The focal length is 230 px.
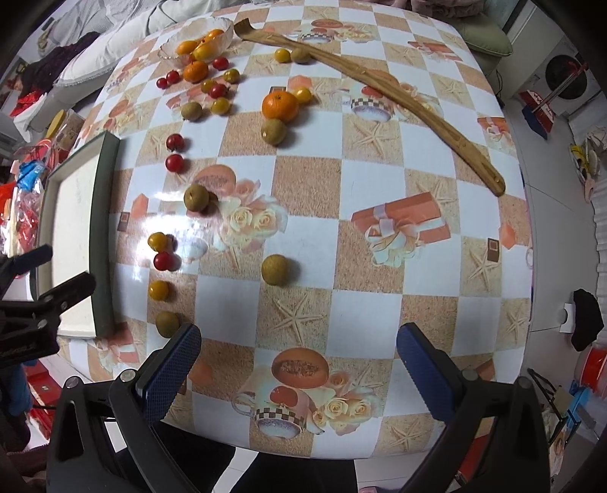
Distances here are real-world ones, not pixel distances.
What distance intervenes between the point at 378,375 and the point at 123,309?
29.8cm

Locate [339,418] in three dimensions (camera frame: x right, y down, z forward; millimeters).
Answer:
(41, 157, 187)

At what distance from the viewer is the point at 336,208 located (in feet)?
0.70

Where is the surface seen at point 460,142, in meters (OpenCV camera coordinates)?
(0.189, -0.135, 0.197)

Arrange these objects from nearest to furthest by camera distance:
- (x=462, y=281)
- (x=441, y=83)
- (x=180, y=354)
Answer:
(x=180, y=354), (x=462, y=281), (x=441, y=83)

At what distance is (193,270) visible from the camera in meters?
0.22

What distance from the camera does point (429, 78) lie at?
217 mm

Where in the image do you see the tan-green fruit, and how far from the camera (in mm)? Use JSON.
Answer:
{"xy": [274, 269], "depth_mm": 191}

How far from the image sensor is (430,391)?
0.229 ft

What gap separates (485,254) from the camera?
0.19 m

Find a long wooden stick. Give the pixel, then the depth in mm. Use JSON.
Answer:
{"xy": [379, 82], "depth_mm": 212}

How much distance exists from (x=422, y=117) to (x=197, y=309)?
12.87 inches

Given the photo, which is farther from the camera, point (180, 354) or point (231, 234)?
point (231, 234)

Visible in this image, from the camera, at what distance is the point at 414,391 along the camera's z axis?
0.606 ft

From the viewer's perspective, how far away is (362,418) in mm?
185

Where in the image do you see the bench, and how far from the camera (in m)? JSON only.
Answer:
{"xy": [364, 190], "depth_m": 0.212}

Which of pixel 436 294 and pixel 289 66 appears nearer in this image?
pixel 436 294

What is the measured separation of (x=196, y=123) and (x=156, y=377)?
0.28 m

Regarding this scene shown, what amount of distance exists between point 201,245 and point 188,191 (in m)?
0.06

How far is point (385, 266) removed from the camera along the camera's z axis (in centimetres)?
20.4
